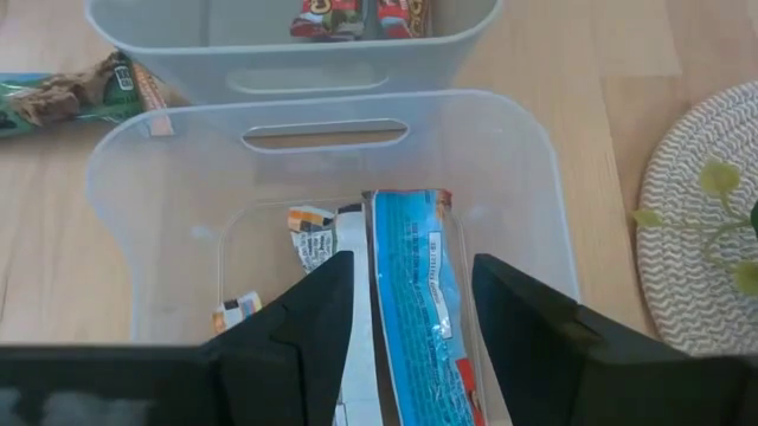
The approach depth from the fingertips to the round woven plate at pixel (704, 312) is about 5.0 cm.
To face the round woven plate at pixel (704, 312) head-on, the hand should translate 13.5 cm to the right and 4.7 cm down.
